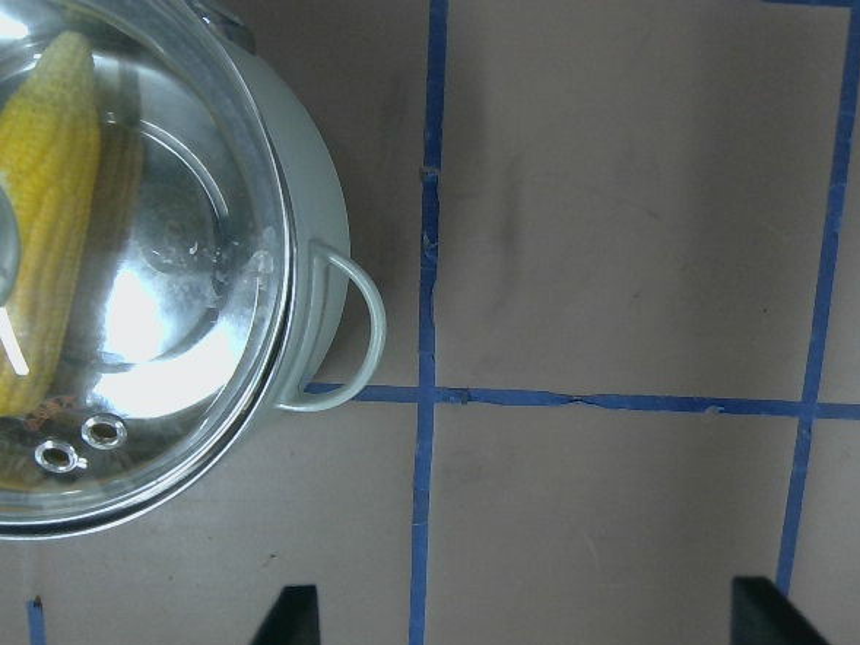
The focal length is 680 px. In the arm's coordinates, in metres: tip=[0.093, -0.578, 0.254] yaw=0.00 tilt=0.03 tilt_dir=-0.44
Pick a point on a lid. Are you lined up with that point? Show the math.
Lid: pixel (162, 337)
Going straight down, the gripper lands at: (481, 398)
Error right in the image: about -0.167 m
Error up in the image: about 0.048 m
Image right, in the arm's axes = (cos(yaw), sin(yaw)) = (cos(0.00), sin(0.00)) = (1.000, 0.000)
Image up, in the arm's axes = (-sin(yaw), cos(yaw)) = (0.000, 1.000)
Move = error right * image right + error up * image up = -0.167 * (1.000, 0.000) + 0.048 * (0.000, 1.000) = (-0.167, 0.048) m
New position = tip + move = (0.093, -0.578) + (-0.167, 0.048) = (-0.074, -0.530) m
Distance to move = sqrt((-0.167)^2 + 0.048^2) = 0.174 m
Lined up (within 0.02 m)? 0.174 >= 0.02, so no
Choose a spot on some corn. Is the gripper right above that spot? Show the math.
Corn: pixel (51, 190)
Going straight down, the gripper lands at: (481, 398)
Error right in the image: about -0.191 m
Error up in the image: about 0.118 m
Image right, in the arm's axes = (cos(yaw), sin(yaw)) = (cos(0.00), sin(0.00)) = (1.000, 0.000)
Image up, in the arm's axes = (-sin(yaw), cos(yaw)) = (0.000, 1.000)
Move = error right * image right + error up * image up = -0.191 * (1.000, 0.000) + 0.118 * (0.000, 1.000) = (-0.191, 0.118) m
New position = tip + move = (0.093, -0.578) + (-0.191, 0.118) = (-0.098, -0.460) m
Distance to move = sqrt((-0.191)^2 + 0.118^2) = 0.225 m
Lined up (within 0.02 m)? 0.225 >= 0.02, so no
